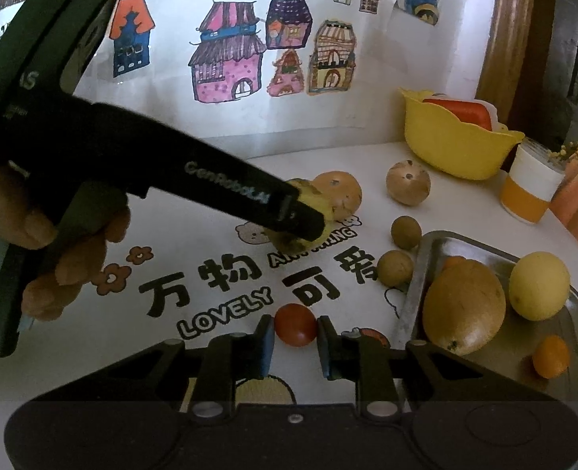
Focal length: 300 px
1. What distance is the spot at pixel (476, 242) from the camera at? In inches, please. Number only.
9.5
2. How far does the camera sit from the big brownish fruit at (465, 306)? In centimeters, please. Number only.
14.3
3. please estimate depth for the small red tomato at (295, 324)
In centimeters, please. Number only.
13.4
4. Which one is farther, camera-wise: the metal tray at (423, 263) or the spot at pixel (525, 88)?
spot at pixel (525, 88)
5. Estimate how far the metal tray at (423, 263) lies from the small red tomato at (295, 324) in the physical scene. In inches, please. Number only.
5.2
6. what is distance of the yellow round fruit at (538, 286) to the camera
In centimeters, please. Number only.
16.2
